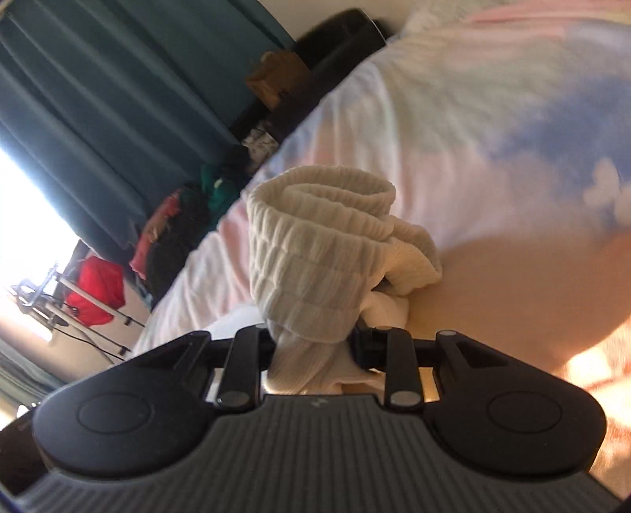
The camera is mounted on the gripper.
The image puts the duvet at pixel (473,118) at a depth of 29.0 cm.
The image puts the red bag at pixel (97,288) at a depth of 103.3 cm.
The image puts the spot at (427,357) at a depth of 8.7 cm.
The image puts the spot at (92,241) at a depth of 117.5 cm.
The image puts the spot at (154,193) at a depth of 133.2 cm.
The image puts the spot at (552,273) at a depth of 16.0 cm.
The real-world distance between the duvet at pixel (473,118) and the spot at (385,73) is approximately 27.0 cm.
